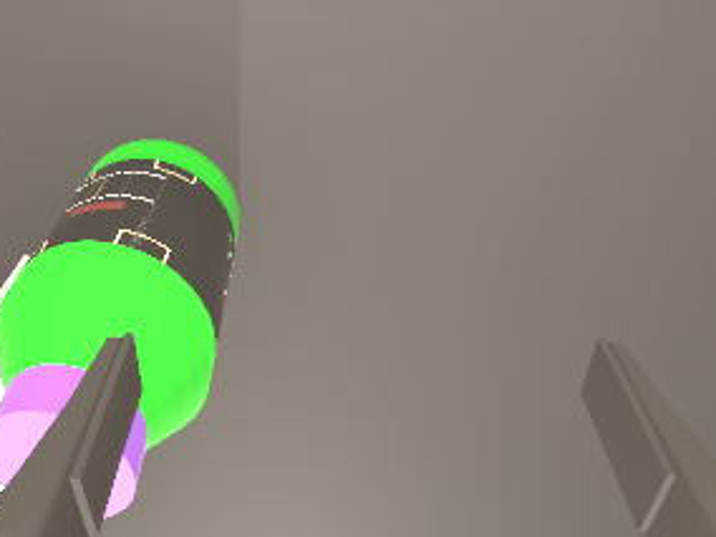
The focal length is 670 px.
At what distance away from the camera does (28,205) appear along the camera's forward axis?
0.639 ft

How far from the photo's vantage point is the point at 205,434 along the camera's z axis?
249mm

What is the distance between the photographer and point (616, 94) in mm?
189

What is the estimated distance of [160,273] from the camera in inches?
5.31

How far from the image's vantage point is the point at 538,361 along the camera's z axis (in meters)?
0.240

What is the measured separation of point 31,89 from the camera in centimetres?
17.6

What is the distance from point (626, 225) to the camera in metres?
0.213

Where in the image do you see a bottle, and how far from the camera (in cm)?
[114,283], 12.6 cm
